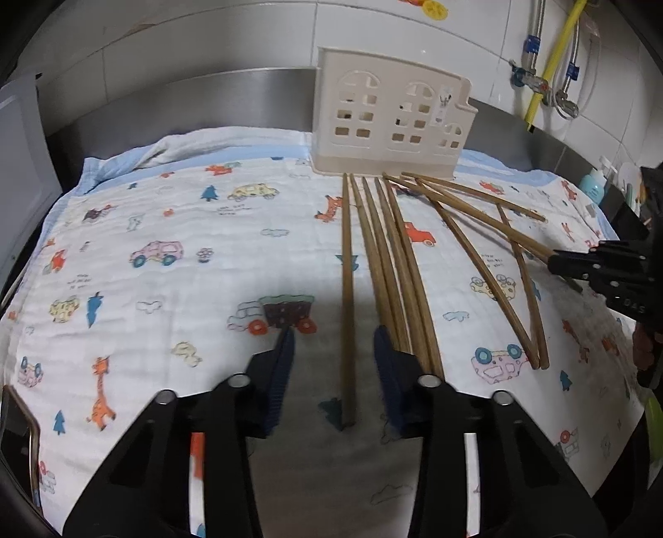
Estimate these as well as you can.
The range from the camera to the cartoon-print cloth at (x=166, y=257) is 0.170 metres.
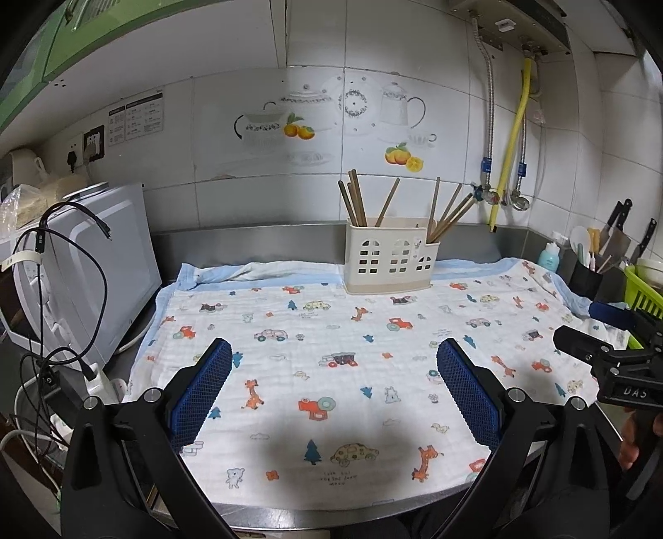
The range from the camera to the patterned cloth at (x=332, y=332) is 0.408 metres.
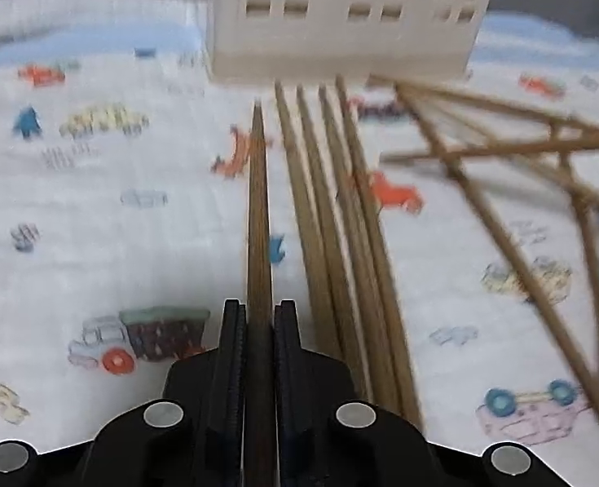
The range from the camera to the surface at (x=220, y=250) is 0.213 metres.
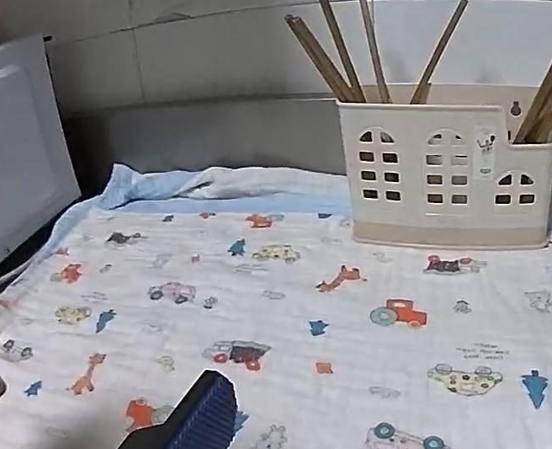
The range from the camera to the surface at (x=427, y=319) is 0.389 metres.
